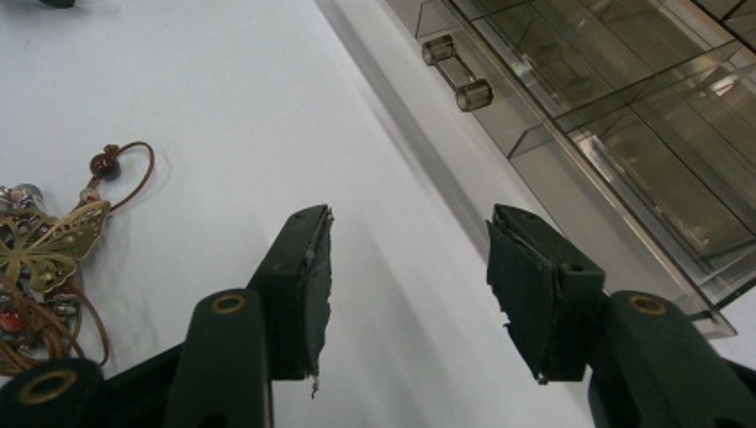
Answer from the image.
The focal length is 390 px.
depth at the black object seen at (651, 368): 2.6 inches
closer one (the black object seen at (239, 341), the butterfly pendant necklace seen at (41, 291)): The black object
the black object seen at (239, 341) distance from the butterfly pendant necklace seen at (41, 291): 3.7 inches
